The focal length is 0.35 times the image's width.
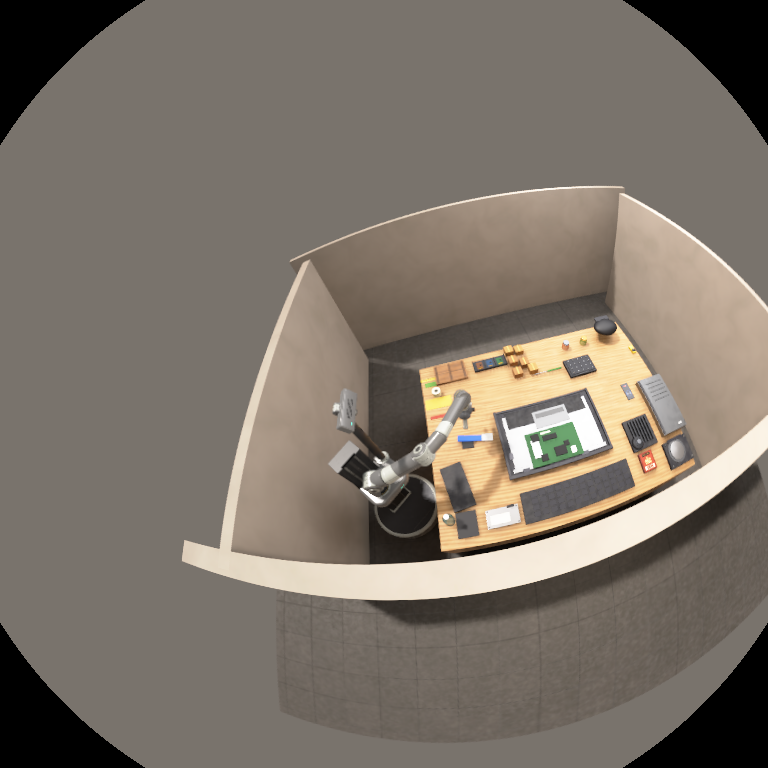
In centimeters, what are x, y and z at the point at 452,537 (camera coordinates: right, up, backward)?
(44.8, -100.3, -154.9)

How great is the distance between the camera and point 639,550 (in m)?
1.328

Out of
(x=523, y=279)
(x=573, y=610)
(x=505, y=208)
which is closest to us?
(x=573, y=610)

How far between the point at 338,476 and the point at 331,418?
0.512 m

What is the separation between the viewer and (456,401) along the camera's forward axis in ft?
4.813

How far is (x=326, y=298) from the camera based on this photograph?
287.2 centimetres

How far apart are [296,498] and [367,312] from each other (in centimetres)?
259.2

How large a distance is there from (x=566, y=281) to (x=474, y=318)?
4.930ft

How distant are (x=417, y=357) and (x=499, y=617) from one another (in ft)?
10.315

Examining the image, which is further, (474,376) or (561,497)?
(474,376)

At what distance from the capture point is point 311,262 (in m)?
2.663

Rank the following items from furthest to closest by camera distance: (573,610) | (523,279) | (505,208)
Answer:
(523,279), (505,208), (573,610)

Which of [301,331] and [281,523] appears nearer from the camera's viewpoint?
[281,523]

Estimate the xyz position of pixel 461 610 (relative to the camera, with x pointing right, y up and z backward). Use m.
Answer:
(0.667, -1.949, -1.708)

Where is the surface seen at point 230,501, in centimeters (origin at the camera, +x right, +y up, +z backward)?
(-77.0, -58.9, -113.0)

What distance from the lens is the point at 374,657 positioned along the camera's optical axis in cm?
160.4

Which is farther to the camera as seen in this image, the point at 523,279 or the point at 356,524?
the point at 523,279

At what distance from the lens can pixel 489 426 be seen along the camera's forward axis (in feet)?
6.320

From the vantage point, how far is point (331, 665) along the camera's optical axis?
1.609 m

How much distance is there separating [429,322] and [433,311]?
0.195 m

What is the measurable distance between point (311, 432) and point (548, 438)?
68.09 inches

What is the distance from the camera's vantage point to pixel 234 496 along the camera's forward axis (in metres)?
1.141

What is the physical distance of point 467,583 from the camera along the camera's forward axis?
0.650m
